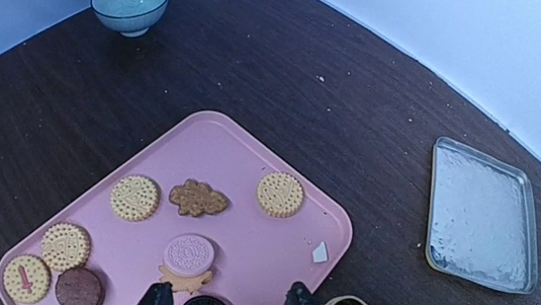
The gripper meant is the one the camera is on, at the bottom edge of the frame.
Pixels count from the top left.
[request] The pink tray seen at column 263, row 252 closer than 30 centimetres to the fingertips? Yes or no?
[reply] yes
[request] The flower-shaped cookie seen at column 195, row 198 closer than 40 centimetres to the fingertips? Yes or no?
[reply] yes
